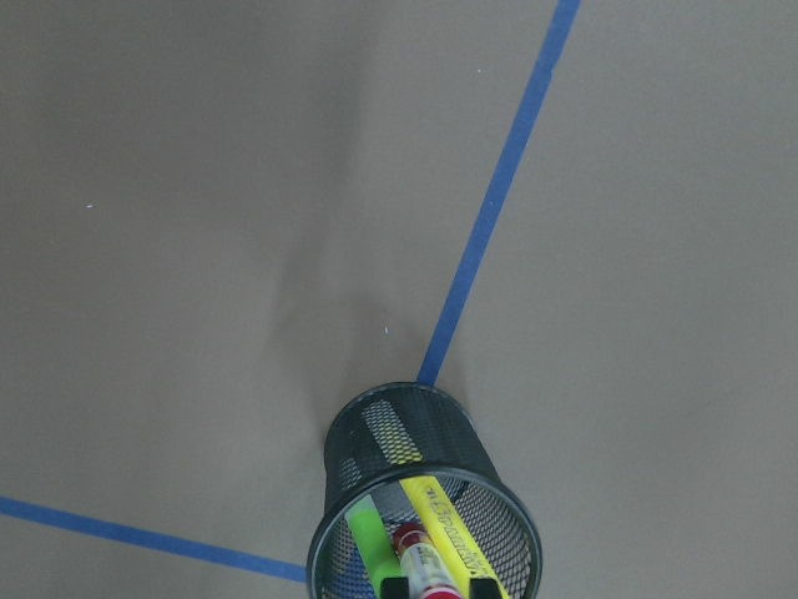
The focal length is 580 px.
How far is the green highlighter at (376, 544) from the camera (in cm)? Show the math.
Physical span ≈ 1.2 cm
Edge pixels: (359, 551), (389, 539)
Span in pixels = √((389 - 359)² + (551 - 539)²) = 32 px
Depth = focal length · physical span / span in pixels = 580 · 1.2 / 32 = 21.8 cm
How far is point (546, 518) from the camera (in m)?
0.333
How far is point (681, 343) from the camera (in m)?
0.316
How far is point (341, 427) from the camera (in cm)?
29.4
